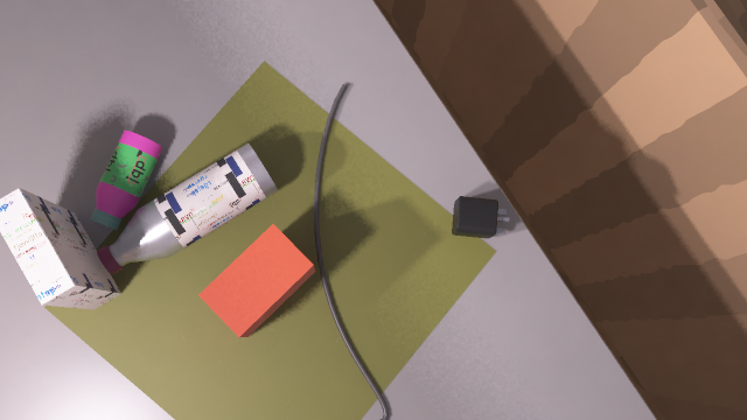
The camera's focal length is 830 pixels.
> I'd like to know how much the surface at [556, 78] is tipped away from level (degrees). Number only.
90
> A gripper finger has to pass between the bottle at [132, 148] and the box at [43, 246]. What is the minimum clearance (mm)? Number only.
15
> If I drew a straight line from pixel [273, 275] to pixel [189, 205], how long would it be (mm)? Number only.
122
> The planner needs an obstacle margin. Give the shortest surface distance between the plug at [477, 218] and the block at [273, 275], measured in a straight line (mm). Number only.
159
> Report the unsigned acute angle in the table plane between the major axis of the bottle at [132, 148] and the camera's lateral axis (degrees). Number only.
68
